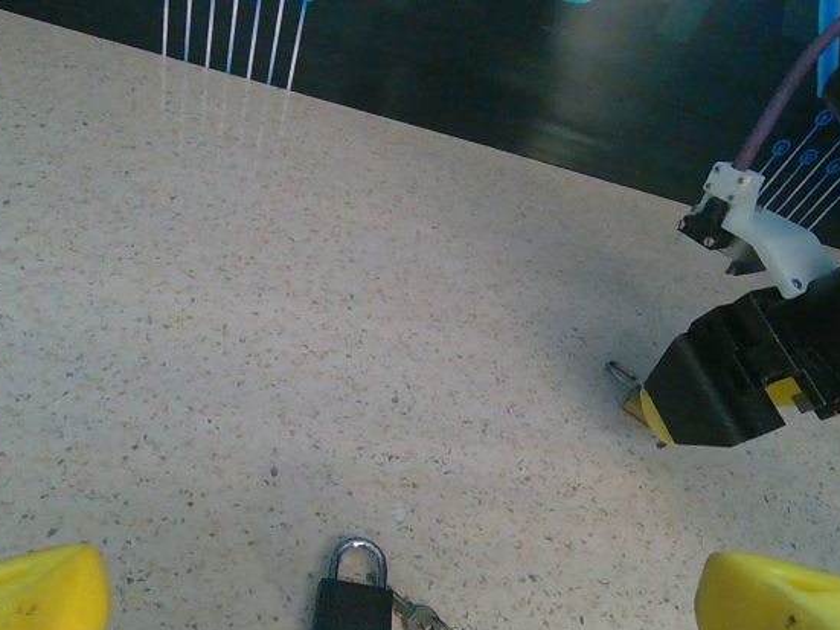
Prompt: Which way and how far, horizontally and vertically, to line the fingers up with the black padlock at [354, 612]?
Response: Left by 18 millimeters, then down by 127 millimeters

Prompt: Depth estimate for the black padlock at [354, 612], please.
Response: 241 millimeters

